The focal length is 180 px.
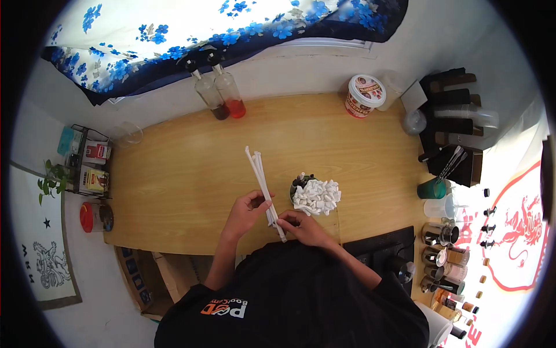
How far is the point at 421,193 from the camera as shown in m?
0.52

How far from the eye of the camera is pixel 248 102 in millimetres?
641

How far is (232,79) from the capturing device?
431mm

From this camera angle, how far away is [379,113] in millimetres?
607

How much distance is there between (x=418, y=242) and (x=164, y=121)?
46.01 inches

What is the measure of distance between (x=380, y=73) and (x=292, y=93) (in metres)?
0.35

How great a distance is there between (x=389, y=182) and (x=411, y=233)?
0.22 meters

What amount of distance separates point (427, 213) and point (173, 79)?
1.00 meters

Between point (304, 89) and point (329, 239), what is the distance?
542mm

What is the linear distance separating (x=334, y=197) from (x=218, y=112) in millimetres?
502

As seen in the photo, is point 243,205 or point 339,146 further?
point 339,146

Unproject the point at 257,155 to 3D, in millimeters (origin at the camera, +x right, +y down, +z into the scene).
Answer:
(-84, -83, 585)

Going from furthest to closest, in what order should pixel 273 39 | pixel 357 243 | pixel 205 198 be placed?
pixel 205 198
pixel 357 243
pixel 273 39

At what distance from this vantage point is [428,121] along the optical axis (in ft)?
1.66

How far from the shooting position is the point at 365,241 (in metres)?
0.53

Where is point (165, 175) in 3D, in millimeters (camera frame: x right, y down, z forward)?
(-457, -21, 589)

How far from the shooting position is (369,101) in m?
0.48

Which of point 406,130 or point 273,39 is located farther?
point 406,130

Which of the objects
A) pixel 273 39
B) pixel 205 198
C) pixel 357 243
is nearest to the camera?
pixel 273 39

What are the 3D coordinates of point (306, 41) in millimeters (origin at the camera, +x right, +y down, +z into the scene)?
(60, -360, 354)

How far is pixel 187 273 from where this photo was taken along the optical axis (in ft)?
2.30

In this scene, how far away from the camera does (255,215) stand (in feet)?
1.34
